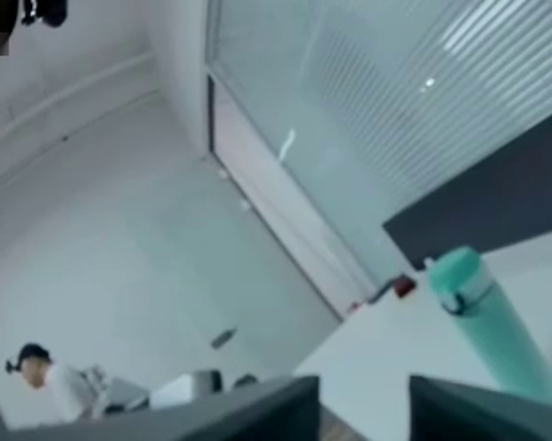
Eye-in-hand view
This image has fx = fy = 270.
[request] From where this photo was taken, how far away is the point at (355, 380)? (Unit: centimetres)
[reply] ~59.6 cm
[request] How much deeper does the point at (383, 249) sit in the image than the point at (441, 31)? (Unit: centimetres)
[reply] ~61.0 cm
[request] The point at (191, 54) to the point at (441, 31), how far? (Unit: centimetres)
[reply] ~165.0 cm
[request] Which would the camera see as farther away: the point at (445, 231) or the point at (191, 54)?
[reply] the point at (191, 54)
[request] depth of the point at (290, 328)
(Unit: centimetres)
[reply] ~207.1 cm
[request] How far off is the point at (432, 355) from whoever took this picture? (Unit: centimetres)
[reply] ~44.2 cm
